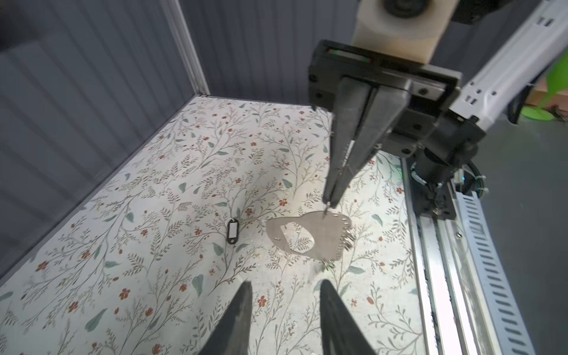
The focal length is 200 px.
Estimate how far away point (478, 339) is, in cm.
27.1
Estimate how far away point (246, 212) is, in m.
0.424
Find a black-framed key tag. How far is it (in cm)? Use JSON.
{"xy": [233, 223], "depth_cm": 40.5}
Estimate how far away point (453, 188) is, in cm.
42.7
